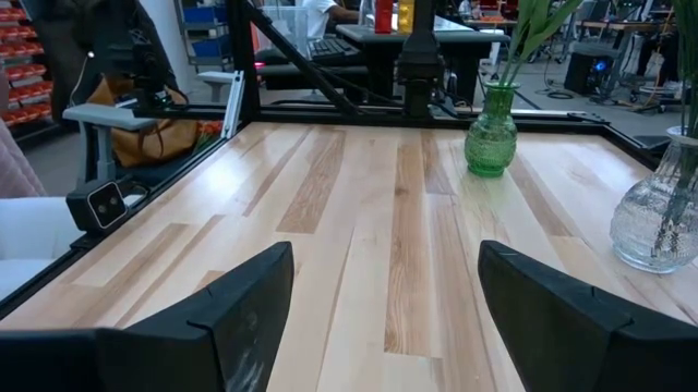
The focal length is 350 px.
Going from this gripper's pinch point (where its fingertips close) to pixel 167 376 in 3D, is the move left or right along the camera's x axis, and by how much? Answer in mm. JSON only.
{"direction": "left", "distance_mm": 35}

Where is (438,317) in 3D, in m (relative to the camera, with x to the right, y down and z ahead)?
(0.072, 0.102, 0.298)

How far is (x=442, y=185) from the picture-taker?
51.4cm

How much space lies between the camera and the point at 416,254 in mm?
373

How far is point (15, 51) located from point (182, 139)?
3154 mm

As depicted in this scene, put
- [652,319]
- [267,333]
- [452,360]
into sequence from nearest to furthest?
[652,319], [267,333], [452,360]

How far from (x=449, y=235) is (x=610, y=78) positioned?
5.771 m

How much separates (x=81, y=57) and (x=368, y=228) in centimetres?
138.8

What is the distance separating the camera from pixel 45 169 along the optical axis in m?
2.668

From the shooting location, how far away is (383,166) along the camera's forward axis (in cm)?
57.8

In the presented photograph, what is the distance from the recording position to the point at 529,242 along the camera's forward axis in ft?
1.288

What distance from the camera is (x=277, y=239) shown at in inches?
15.66

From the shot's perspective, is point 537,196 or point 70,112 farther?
point 70,112

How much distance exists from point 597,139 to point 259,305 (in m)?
0.799

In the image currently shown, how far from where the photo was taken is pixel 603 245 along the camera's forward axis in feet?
1.267

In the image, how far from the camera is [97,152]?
1220 mm

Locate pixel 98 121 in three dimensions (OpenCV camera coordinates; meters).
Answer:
(-0.747, -0.223, 1.021)

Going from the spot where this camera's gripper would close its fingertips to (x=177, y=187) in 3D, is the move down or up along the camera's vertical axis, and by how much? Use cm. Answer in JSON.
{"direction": "up", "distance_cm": 3.3}

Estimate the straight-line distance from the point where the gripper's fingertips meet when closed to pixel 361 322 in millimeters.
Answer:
203

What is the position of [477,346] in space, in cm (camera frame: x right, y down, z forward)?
(9.6, 11.6, 27.2)

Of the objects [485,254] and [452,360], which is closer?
[485,254]

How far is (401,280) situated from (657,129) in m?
4.708

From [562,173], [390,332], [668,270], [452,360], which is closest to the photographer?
[452,360]

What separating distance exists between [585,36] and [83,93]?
22.819ft

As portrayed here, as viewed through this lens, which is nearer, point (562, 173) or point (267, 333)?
point (267, 333)

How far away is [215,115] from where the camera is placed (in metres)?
0.805

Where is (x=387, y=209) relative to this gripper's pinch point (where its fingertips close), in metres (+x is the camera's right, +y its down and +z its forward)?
(0.033, -0.003, 0.346)
